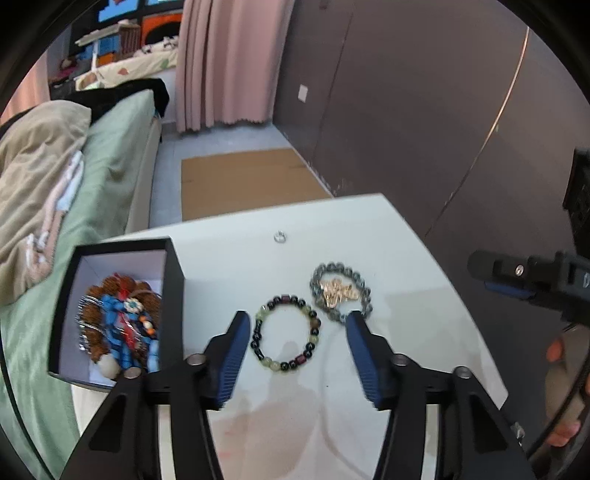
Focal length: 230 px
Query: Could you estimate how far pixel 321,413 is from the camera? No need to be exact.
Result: 0.15 m
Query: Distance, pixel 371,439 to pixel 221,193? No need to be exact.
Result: 1.00 m
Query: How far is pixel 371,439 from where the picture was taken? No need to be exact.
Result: 0.14 m
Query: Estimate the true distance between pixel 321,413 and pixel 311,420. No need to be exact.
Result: 0.01 m
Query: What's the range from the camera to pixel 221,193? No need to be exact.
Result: 0.95 m
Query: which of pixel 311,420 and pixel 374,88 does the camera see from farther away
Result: pixel 374,88
